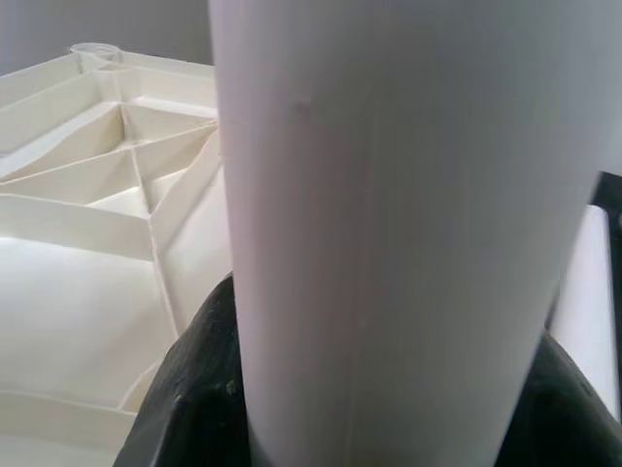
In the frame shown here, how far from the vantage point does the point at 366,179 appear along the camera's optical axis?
0.153 feet

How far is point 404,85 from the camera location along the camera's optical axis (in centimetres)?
4.3

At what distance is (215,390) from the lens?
0.056 m

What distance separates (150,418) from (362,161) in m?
0.045

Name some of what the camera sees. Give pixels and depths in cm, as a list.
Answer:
- leg [389,194]: 4.7 cm

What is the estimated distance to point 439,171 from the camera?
0.152 feet

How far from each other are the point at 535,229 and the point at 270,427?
0.149 ft

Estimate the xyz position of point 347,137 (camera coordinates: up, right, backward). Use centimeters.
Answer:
(1.0, 0.4, -4.5)

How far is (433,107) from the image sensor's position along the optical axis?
0.143ft

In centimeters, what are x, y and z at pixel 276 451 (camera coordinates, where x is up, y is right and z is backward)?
(-3.2, -0.5, -5.7)

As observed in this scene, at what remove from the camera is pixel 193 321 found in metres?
0.066

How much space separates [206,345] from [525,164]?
0.051 meters

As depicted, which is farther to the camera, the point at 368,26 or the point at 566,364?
the point at 566,364

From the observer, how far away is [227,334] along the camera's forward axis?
62 millimetres

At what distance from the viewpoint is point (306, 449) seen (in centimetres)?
5.5
